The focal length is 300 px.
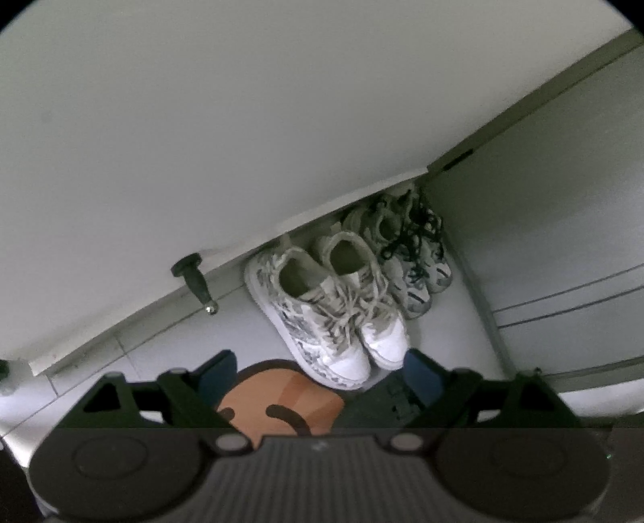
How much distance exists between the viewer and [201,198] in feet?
0.754

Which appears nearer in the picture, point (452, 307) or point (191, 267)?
point (191, 267)

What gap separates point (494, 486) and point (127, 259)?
0.296m

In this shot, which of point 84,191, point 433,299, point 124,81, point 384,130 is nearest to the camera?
point 124,81

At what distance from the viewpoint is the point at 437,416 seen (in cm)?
7.4

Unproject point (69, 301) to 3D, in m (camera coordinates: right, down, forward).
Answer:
(-0.241, 0.015, 0.212)

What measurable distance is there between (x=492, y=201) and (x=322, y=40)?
0.693 m

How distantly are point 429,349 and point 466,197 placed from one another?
40.9 cm

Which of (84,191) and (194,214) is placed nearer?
(84,191)

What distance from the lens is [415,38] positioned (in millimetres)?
144

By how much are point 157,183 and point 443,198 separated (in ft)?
2.485

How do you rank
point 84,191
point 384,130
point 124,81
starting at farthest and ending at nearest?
point 384,130, point 84,191, point 124,81

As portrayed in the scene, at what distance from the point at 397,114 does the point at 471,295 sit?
665 millimetres

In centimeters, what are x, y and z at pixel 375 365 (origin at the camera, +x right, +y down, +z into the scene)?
(11.5, 16.1, 57.7)

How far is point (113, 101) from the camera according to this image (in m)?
0.088

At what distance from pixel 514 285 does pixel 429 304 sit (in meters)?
0.331

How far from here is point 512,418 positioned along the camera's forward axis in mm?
64

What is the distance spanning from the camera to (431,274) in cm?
61.8

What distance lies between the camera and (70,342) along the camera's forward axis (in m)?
0.278

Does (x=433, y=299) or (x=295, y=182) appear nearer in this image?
(x=295, y=182)

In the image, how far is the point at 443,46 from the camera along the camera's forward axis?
0.538 ft

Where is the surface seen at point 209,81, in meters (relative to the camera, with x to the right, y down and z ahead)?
(-0.054, -0.101, 0.115)

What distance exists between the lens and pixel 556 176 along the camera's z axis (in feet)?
1.592
